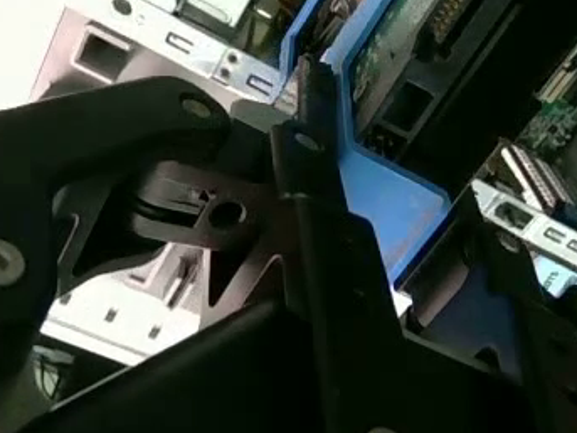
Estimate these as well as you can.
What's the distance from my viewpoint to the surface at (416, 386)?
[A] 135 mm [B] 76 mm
[B]
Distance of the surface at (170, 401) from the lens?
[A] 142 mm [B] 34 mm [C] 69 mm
[C]
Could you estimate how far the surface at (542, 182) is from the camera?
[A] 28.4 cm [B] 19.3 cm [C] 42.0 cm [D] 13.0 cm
[C]
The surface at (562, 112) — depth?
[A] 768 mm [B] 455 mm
[B]
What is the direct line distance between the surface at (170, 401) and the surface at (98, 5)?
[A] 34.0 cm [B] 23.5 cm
[B]
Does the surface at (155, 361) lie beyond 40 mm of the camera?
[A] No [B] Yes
[B]
